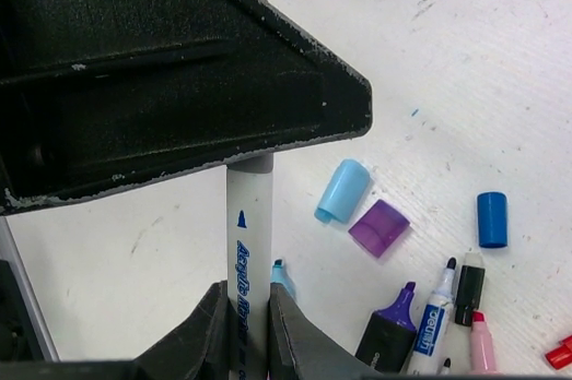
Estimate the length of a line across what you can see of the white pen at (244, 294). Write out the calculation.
True size ≈ 1.2 cm
Edges: (226, 294), (269, 295)
Apparent size = √((269 − 226)² + (295 − 294)²) = 43 px
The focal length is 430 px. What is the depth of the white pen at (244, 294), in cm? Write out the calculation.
Depth = focal length × true size / apparent size = 430 × 1.2 / 43 = 12.0 cm
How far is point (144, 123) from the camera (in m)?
0.085
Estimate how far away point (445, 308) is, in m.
0.240
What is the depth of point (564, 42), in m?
0.266
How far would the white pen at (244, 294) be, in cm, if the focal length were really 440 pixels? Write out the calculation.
Depth = focal length × true size / apparent size = 440 × 1.2 / 43 = 12.3 cm
